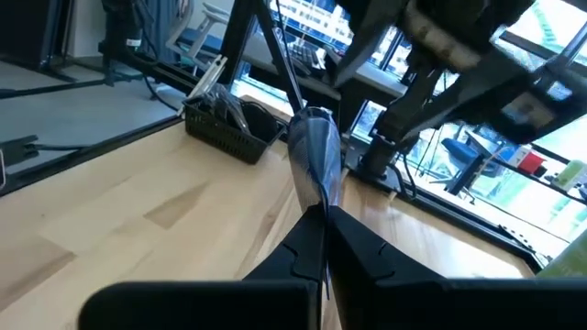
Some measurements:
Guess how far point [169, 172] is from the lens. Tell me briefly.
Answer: The depth at point [169, 172] is 15.3 inches.
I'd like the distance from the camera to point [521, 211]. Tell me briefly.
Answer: Measured from the camera, point [521, 211] is 131.6 inches away.
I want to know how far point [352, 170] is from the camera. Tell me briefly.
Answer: The camera is separated from point [352, 170] by 23.8 inches.
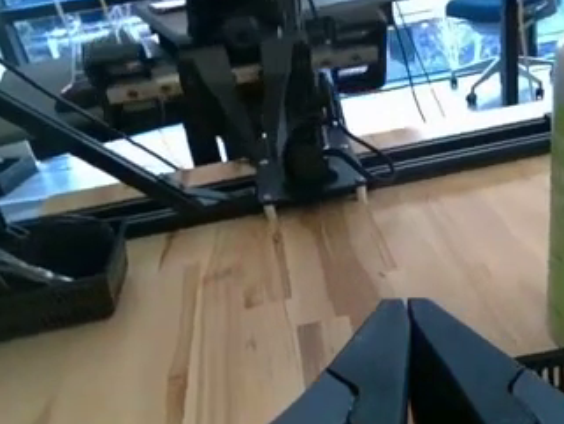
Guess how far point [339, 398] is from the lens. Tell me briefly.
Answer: The depth at point [339, 398] is 2.6 inches.
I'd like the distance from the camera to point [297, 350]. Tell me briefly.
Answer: Measured from the camera, point [297, 350] is 17.6 inches away.
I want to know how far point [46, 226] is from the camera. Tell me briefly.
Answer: The camera is separated from point [46, 226] by 23.7 inches.
